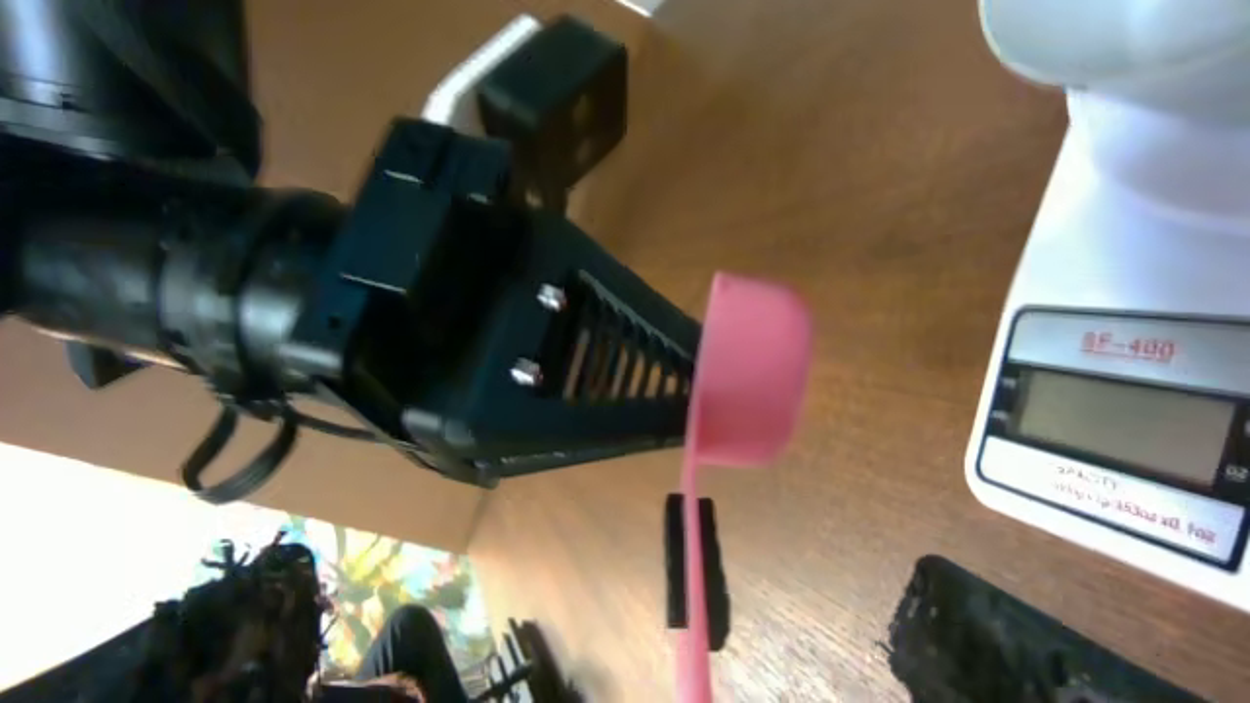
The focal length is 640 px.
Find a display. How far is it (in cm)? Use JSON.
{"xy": [1157, 428], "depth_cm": 15.6}
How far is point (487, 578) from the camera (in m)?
0.732
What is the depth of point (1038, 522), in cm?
17.9
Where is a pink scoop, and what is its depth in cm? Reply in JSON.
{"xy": [752, 362], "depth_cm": 13.6}
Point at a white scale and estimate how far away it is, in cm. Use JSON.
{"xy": [1108, 448], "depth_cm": 16.6}
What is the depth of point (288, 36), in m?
0.794
